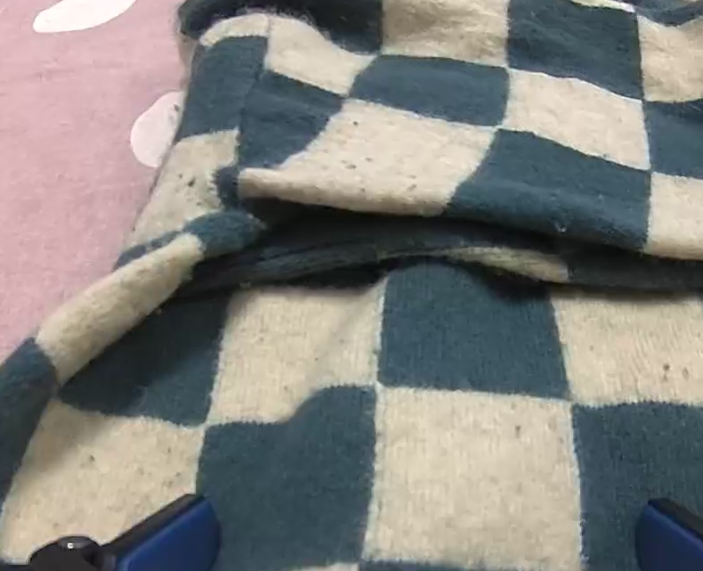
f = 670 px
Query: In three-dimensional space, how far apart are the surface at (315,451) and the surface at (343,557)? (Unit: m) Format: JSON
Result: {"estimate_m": 0.026}
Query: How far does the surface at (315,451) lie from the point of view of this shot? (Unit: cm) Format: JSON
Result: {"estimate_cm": 13.5}
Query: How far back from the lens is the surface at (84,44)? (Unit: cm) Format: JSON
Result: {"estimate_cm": 32.0}
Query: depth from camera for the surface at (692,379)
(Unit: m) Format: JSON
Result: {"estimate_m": 0.149}
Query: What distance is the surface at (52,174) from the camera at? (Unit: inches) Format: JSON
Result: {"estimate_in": 9.4}
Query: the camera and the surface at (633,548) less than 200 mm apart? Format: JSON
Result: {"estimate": true}
